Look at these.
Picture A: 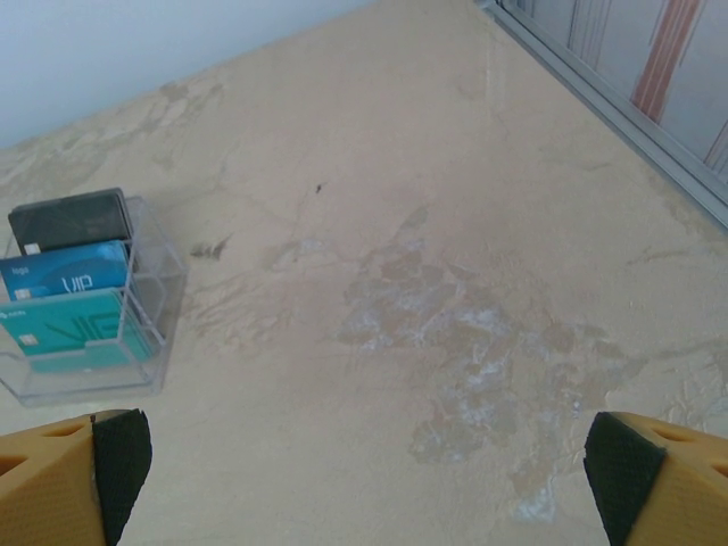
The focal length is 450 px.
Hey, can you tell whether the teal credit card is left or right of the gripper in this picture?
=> left
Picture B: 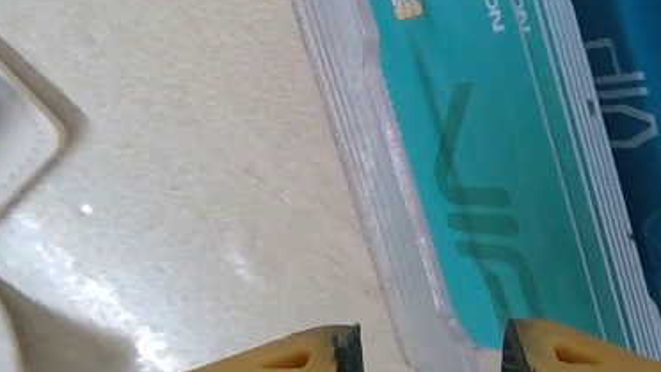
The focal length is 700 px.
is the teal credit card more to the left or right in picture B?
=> right
